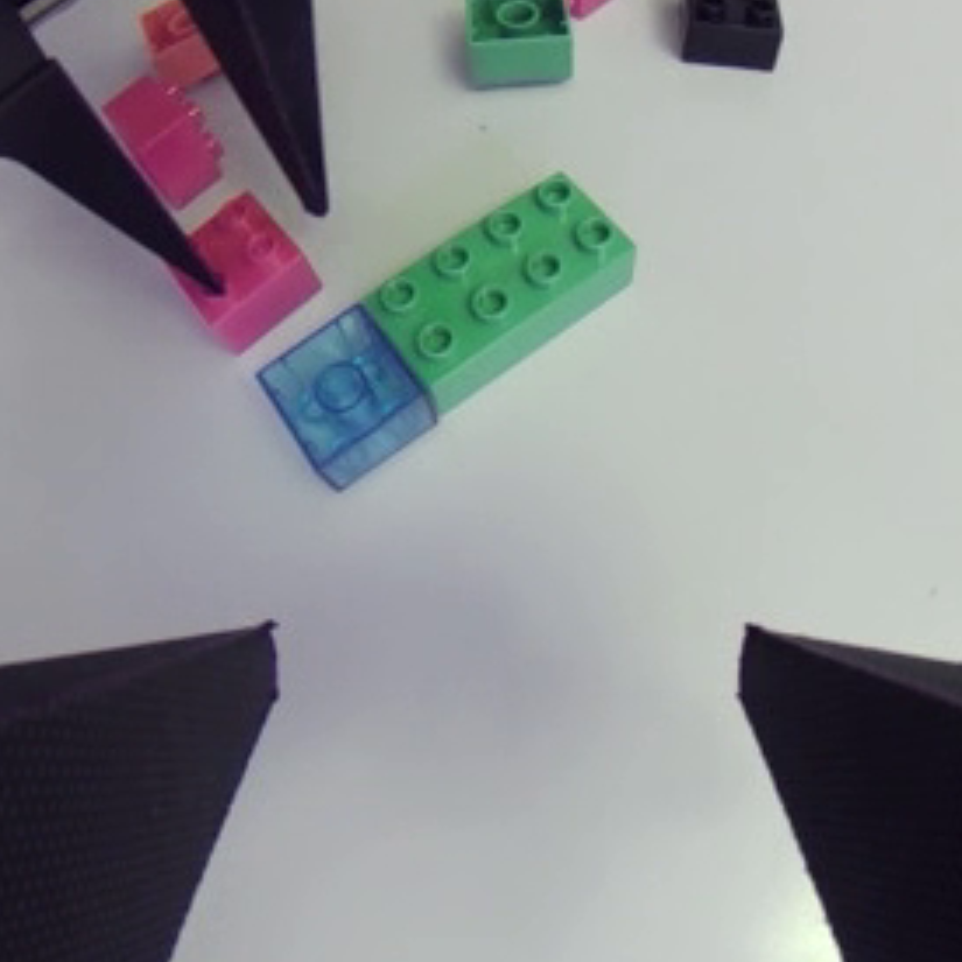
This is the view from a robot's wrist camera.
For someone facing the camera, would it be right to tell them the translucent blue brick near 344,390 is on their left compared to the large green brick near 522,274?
no
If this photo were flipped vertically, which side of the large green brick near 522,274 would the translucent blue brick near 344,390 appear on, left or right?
left
